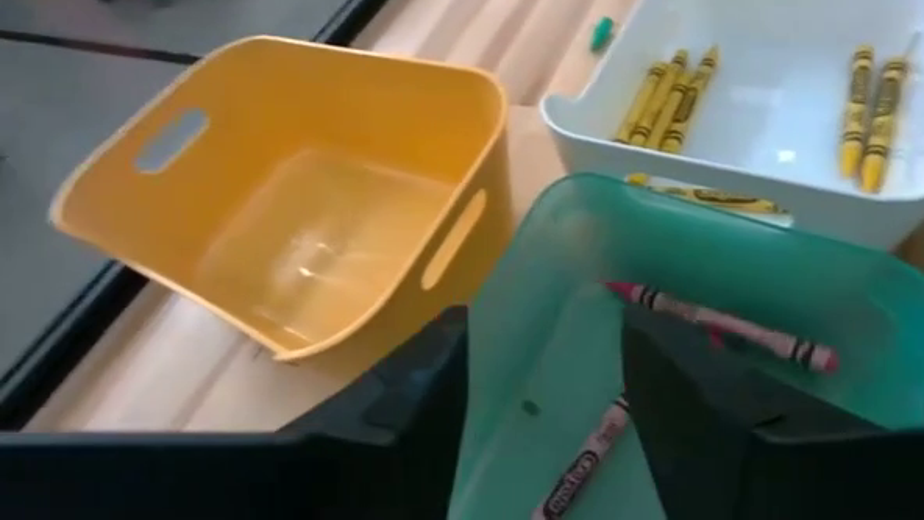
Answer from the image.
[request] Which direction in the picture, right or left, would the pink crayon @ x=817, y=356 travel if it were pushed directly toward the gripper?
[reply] Left.
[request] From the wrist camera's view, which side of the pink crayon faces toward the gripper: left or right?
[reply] Left.
